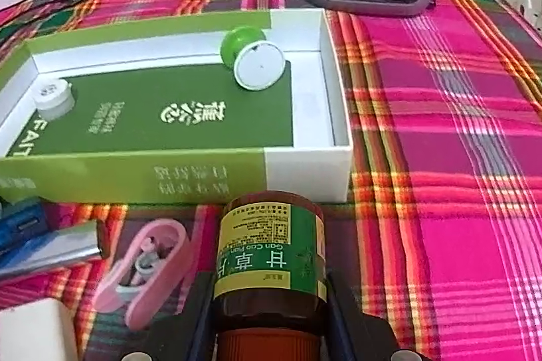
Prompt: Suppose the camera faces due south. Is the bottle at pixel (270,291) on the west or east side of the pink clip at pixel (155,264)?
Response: west

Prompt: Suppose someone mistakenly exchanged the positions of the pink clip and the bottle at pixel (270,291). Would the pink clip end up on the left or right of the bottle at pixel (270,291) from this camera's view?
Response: right

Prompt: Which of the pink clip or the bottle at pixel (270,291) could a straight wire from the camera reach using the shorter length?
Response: the bottle

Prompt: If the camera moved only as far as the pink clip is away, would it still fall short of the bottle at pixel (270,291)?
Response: no

